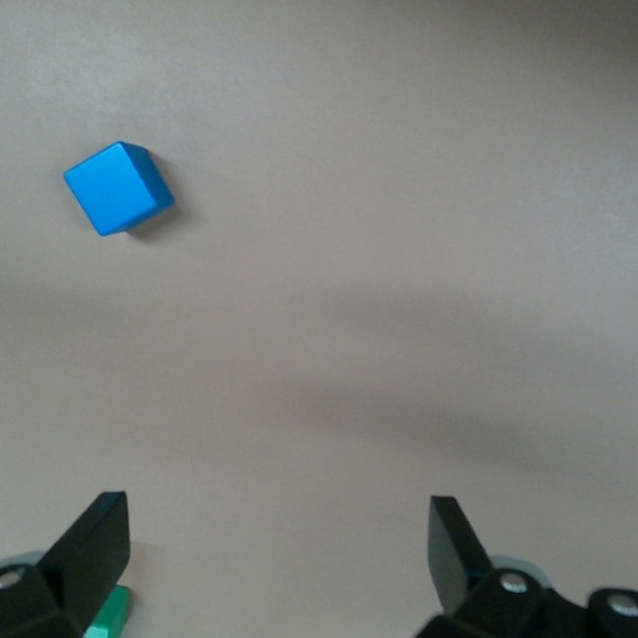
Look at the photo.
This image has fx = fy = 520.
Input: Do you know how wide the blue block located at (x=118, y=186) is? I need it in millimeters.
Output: 60 millimeters
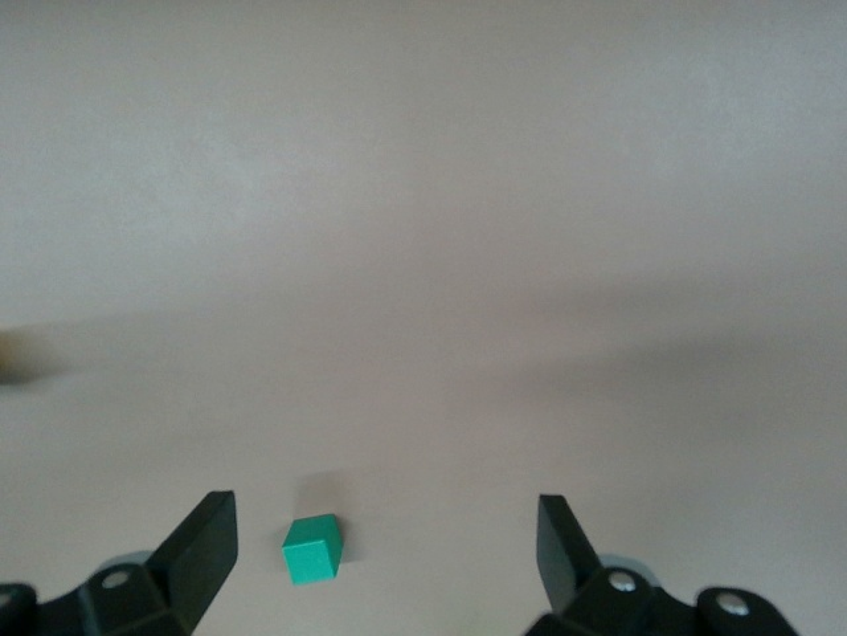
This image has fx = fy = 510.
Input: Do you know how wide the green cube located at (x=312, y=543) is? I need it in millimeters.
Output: 64 millimeters
